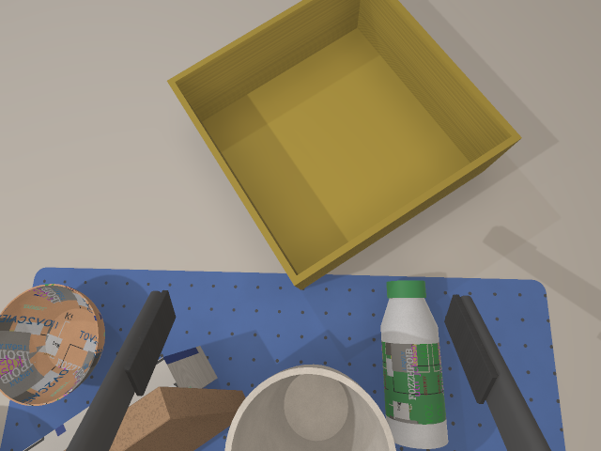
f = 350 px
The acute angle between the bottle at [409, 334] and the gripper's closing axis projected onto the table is 89°.
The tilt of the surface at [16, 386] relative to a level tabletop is 70°.
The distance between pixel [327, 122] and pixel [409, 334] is 20.5 cm.
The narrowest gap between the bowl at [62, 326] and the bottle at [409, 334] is 21.9 cm.
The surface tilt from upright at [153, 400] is 75°.
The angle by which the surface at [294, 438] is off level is 78°.
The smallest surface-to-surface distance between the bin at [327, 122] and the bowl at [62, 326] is 14.4 cm.
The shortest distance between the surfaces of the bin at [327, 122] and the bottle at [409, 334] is 3.3 cm.
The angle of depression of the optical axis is 76°.
